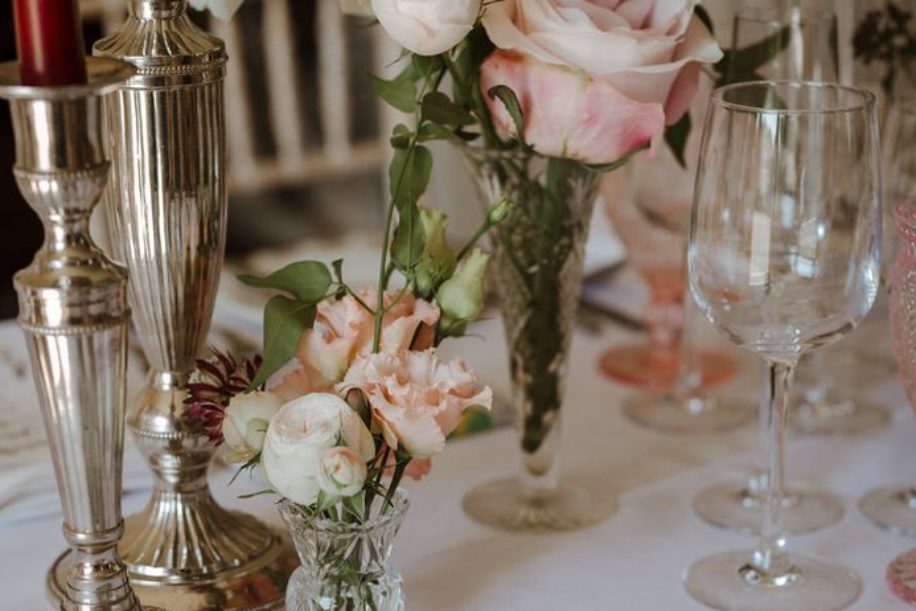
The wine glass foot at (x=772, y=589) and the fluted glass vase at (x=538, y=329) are 6 inches apart.
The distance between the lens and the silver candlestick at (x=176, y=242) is 35 inches.
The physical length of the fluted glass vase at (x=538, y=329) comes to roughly 6 inches.
